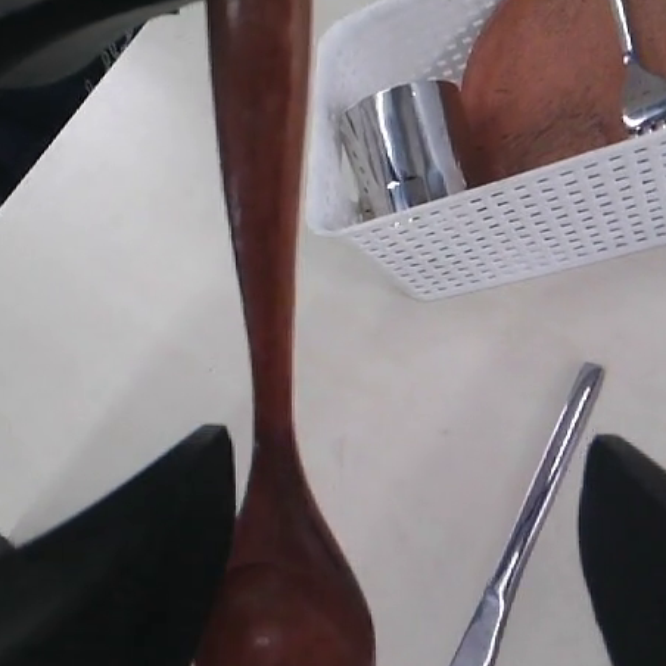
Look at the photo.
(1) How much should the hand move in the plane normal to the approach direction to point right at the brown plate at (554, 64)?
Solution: Aligning the claw with the brown plate at (554, 64) in the gripper's frame takes 8.7cm to the right and 5.6cm up.
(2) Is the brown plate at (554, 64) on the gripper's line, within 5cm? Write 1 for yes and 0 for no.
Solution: 0
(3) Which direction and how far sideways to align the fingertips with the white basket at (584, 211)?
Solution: For the white basket at (584, 211): 8.7cm to the right.
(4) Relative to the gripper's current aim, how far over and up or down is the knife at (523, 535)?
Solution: I'd say 5.9cm to the right and 13.6cm down.
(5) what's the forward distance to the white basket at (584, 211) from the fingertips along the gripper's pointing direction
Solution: Close to 21.5cm.
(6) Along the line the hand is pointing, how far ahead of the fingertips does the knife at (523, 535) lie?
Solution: Estimated 16.4cm.
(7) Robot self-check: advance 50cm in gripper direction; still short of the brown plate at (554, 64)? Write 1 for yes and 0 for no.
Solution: 0
